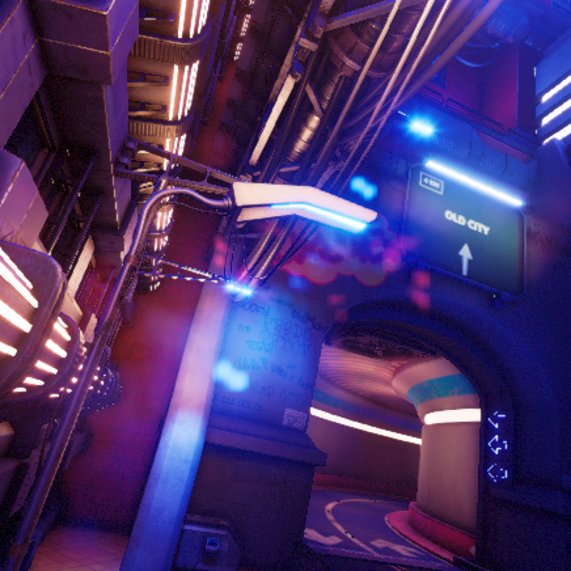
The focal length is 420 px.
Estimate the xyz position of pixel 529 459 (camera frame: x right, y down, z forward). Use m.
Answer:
(12.78, 9.01, 21.63)

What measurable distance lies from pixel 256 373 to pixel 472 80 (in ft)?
135

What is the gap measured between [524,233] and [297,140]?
17.6m

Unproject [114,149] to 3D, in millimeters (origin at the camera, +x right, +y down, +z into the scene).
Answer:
(-2302, -1851, 5734)

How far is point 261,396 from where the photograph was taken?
16453 mm

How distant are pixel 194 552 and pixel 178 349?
7613 mm

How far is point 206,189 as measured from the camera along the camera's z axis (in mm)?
6557

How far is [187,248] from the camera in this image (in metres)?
19.2

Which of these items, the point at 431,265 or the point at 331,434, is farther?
the point at 331,434

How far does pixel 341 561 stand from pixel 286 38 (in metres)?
20.3

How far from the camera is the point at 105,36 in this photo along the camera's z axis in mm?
3649

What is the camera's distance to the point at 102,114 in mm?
4836

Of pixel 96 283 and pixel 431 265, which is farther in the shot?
pixel 431 265

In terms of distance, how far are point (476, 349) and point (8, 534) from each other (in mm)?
21810

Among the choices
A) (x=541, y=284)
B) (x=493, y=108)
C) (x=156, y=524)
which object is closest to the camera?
(x=156, y=524)

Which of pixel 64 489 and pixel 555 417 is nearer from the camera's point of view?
pixel 64 489

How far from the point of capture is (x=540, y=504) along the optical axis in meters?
19.7

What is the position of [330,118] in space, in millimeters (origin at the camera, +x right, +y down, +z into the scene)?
(964, -3520, 8616)

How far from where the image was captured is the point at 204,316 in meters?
14.8

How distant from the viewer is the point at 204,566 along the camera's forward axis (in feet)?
41.0

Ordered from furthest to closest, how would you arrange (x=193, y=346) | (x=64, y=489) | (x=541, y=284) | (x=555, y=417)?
(x=541, y=284)
(x=555, y=417)
(x=64, y=489)
(x=193, y=346)

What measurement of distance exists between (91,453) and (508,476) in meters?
20.4

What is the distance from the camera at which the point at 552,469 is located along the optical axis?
20.3 m
